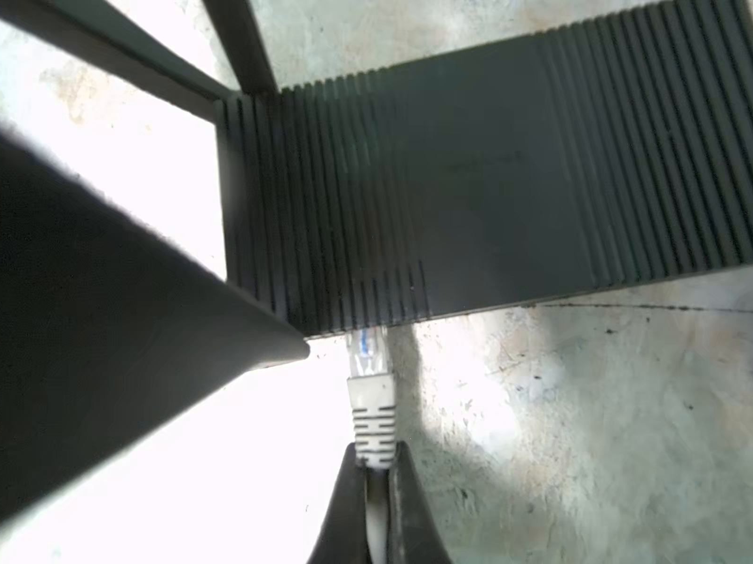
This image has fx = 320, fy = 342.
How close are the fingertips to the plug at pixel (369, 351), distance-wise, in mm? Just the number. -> 33
